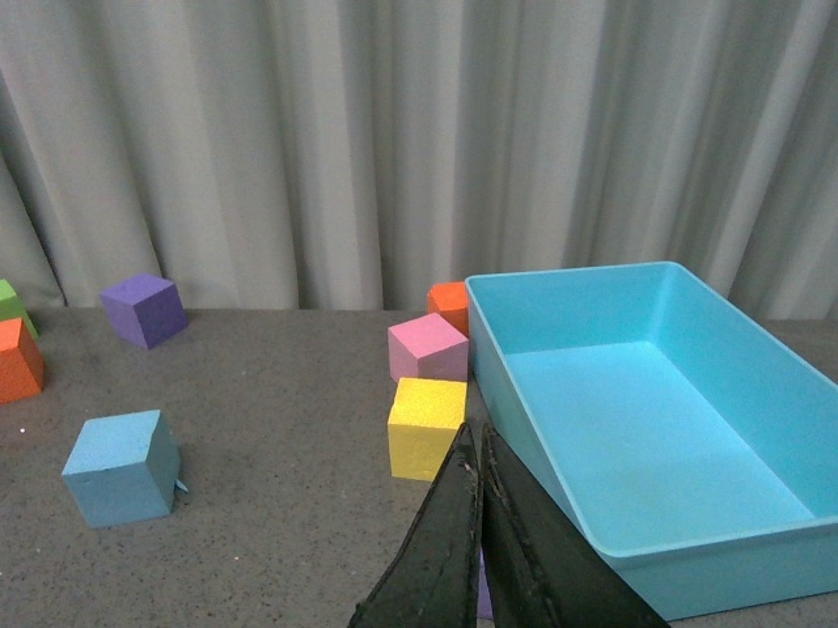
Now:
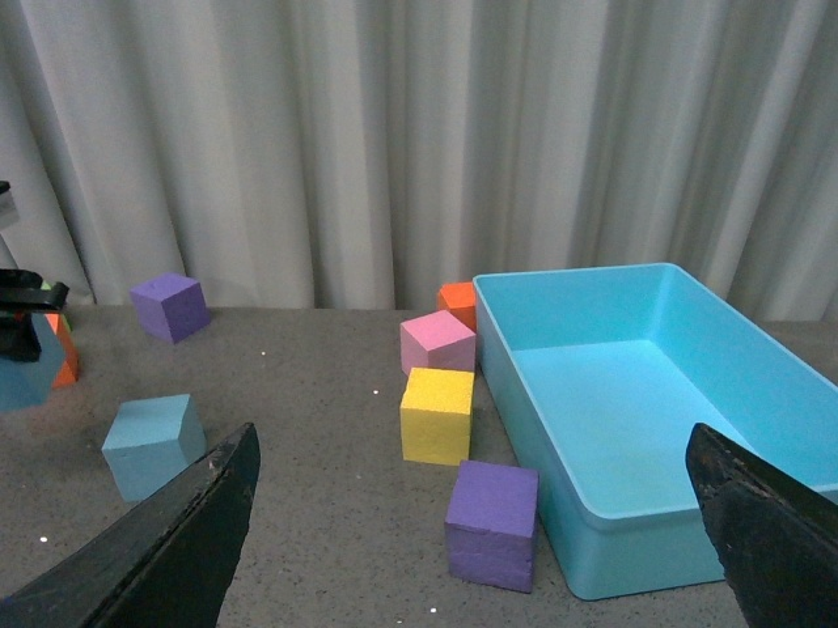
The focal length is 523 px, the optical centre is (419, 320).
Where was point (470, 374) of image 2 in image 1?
[463, 384]
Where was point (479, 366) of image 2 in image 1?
[472, 373]
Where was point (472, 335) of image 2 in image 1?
[464, 340]
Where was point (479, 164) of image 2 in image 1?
[471, 157]
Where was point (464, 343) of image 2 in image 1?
[456, 349]
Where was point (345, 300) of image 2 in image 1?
[330, 300]
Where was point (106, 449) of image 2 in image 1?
[67, 474]
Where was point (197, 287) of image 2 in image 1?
[172, 289]
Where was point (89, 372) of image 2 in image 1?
[57, 381]
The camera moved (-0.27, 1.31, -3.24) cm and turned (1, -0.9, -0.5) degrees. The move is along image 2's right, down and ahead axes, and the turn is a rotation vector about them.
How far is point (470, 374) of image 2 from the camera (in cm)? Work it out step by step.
Same point in image 1: (463, 384)
Lens distortion: small
With the camera's turn undone = (463, 384) rotated by (-1, 0.9, 0.5) degrees = (471, 394)
Shift in y = 394 - 374 = 20 px
Pixels from centre = 394 - 320 = 74 px
Depth = (focal length * move down - pixels from centre * move ahead) / shift = (523 * 1.31 - 74 * (-3.24)) / 20 = (685.13 - (-239.76)) / 20 = 924.89 / 20 = 46.2 cm
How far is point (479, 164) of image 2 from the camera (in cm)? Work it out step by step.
Same point in image 1: (471, 157)
Lens distortion: small
With the camera's turn undone = (471, 157) rotated by (-1, 0.9, 0.5) degrees = (480, 167)
Shift in y = 167 - 164 = 3 px, too small to triangulate
Depth by eye: about 64.5 cm
